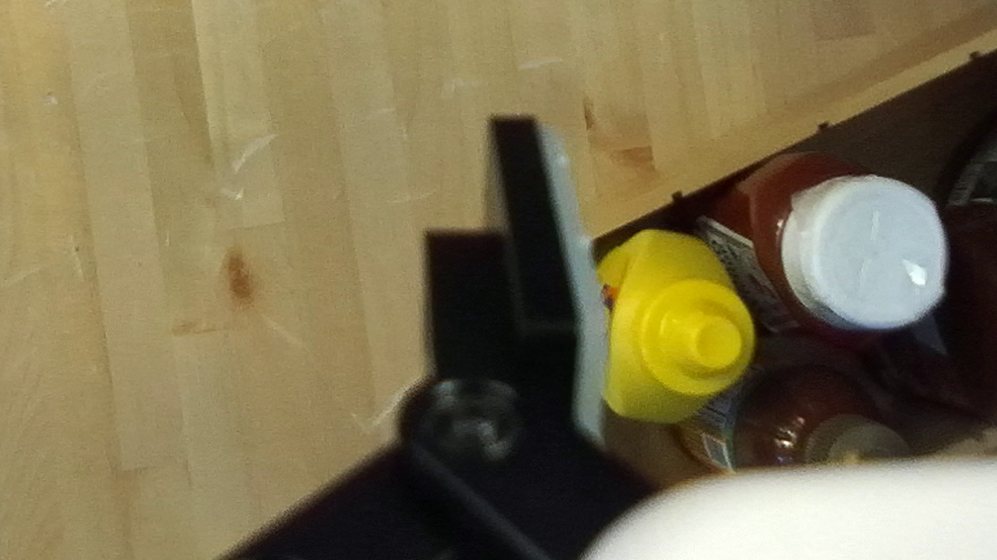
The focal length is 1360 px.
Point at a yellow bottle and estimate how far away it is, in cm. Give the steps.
Location: (678, 323)
Endpoints: (672, 232), (682, 419)
Span in the image = √((682 − 672)² + (419 − 232)²) = 187 px
Real span ≈ 6.7 cm
Distance from the camera = focal length × real span ÷ span in the image = 1360 × 6.7 ÷ 187 = 48.7 cm
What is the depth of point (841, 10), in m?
0.63
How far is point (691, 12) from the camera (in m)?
0.62
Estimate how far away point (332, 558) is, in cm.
10.8
